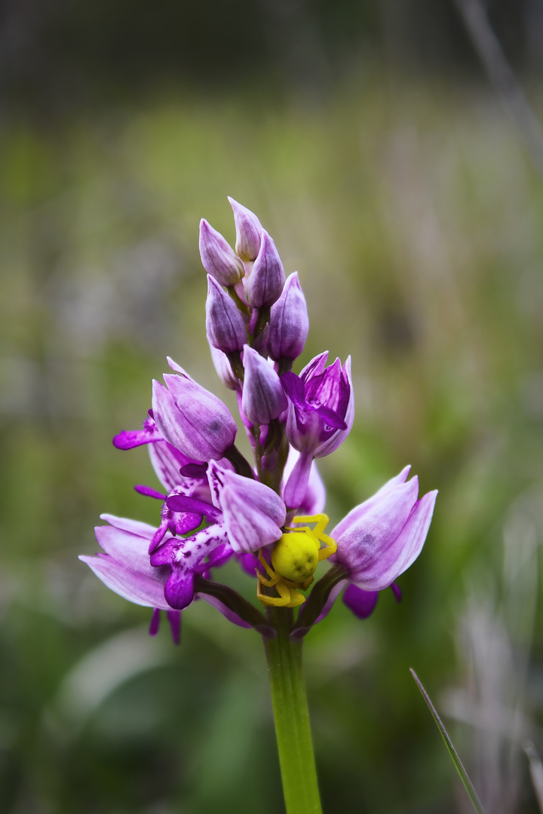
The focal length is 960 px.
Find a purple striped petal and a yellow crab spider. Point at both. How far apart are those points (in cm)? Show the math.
Purple striped petal: pixel (130, 581), depth ≈ 9.5 cm
Yellow crab spider: pixel (295, 561), depth ≈ 9.1 cm
Difference in the image plane ≈ 1.6 cm
Depth difference = 9.5 - 9.1 = 0.4 cm
Straight-line distance = √(difference in the image plane² + depth difference²) = √(1.6² + 0.4²) = 1.6 cm
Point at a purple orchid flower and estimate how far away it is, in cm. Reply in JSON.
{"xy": [279, 469], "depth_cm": 9.9}
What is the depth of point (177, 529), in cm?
9.3
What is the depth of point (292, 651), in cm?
9.3
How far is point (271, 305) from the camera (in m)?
0.100
